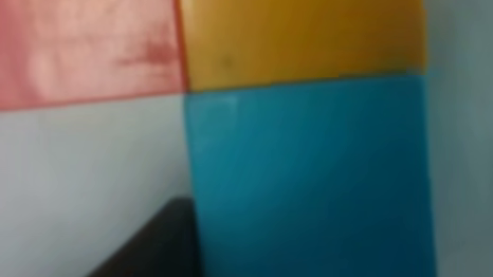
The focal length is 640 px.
Measuring sideways from the red block at (90, 25), which edge of the frame, left or right, could a ruler reach in the shortest distance?

Left

To close the horizontal gap between the red block at (90, 25) and the gripper by moving only the red block at (90, 25), should it be shifted right or left?

Right

